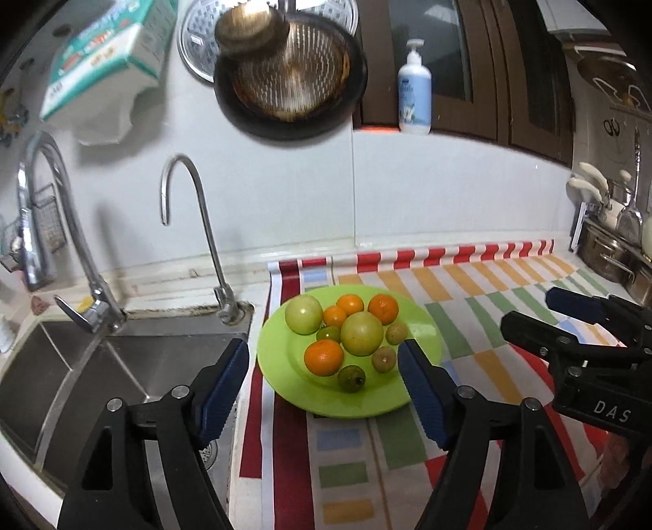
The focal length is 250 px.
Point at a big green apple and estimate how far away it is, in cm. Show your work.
Location: (304, 314)
Edge pixels: (303, 294), (303, 335)
Size in the image = 335 − 294 = 41 px
Physical size ≈ 5.1 cm
Distance = focal length × physical size / size in the image = 250 × 5.1 / 41 = 31.1 cm
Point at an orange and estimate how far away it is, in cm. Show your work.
Location: (324, 357)
Edge pixels: (307, 368), (340, 347)
Size in the image = √((340 − 307)² + (368 − 347)²) = 39 px
Physical size ≈ 4.1 cm
Distance = focal length × physical size / size in the image = 250 × 4.1 / 39 = 26.3 cm
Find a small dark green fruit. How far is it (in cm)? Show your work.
Location: (351, 378)
Edge pixels: (337, 382), (365, 375)
Size in the image = √((365 − 337)² + (382 − 375)²) = 29 px
Physical size ≈ 2.8 cm
Distance = focal length × physical size / size in the image = 250 × 2.8 / 29 = 24.1 cm
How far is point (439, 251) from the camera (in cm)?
43.8
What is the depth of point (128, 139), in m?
0.29
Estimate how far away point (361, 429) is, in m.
0.20
